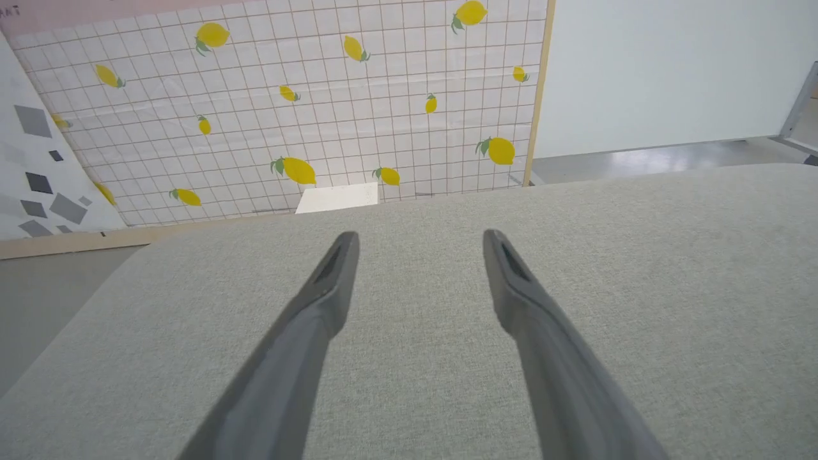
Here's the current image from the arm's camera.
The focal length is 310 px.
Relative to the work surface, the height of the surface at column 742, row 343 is 0.0 centimetres.
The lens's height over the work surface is 21.0 centimetres.
